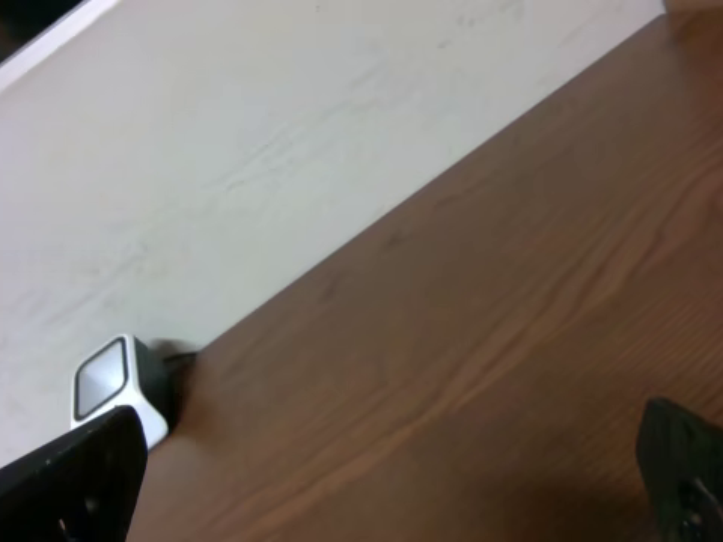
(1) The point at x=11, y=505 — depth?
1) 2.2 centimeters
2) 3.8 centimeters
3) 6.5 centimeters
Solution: 3)
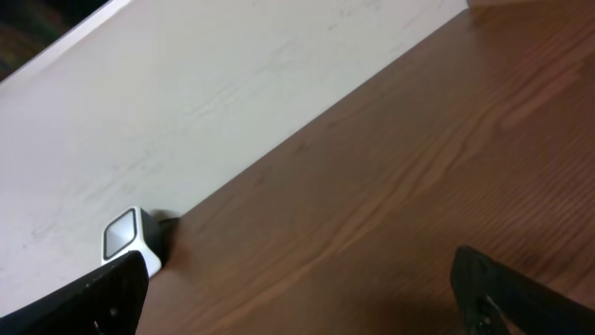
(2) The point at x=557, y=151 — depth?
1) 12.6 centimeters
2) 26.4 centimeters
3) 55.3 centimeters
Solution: 2)
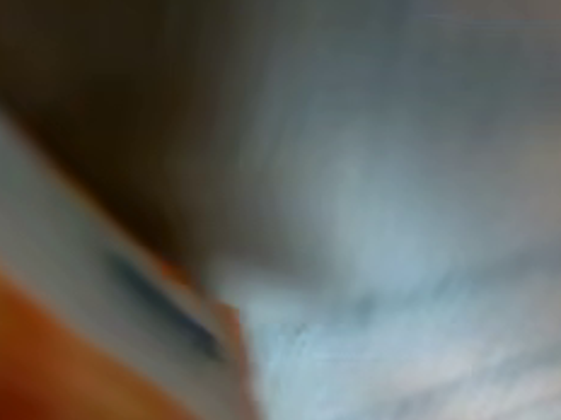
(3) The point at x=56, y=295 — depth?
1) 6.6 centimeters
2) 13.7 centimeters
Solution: 1)
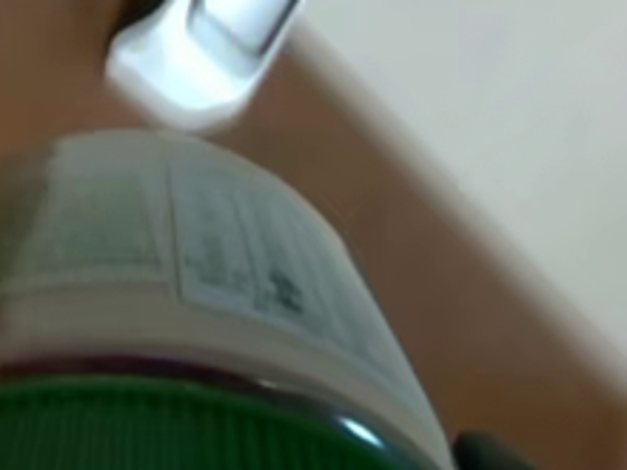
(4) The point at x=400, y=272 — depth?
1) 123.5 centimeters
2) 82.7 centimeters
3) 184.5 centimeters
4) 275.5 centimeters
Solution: 2)
